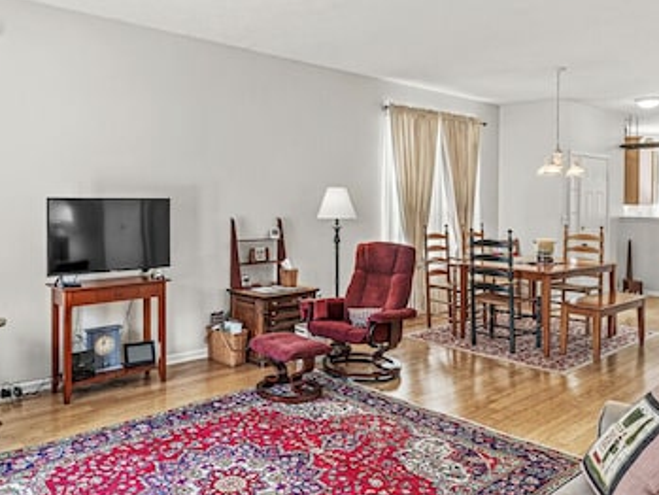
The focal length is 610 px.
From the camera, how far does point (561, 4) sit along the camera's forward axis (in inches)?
170

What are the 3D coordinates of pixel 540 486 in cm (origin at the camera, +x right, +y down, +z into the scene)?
(99, 112, 311)

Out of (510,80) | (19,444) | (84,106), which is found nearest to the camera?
(19,444)

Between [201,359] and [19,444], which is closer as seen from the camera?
[19,444]

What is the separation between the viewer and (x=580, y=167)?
791cm

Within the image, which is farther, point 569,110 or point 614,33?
point 569,110

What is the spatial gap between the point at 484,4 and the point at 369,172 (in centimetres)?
275

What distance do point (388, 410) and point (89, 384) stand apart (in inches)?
81.6

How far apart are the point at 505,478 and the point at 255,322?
2514 mm

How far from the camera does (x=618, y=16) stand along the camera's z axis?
4.58 meters

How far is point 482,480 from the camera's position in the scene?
314 centimetres

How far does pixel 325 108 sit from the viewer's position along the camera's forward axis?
6.27m

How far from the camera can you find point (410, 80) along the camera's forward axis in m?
7.02

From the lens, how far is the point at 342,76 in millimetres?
6436

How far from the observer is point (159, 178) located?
4.89 meters

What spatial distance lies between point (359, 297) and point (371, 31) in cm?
223

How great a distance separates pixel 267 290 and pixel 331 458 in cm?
225

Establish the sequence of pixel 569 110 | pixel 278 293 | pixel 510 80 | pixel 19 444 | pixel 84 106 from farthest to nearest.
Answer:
1. pixel 569 110
2. pixel 510 80
3. pixel 278 293
4. pixel 84 106
5. pixel 19 444

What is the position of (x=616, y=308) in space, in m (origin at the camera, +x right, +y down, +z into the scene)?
(2.44, 0.51, 5.61)

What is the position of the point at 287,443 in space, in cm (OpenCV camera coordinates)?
(-24, 107, 348)

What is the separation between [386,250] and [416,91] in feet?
9.09

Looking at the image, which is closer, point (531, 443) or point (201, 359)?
point (531, 443)

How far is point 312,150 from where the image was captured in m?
6.16
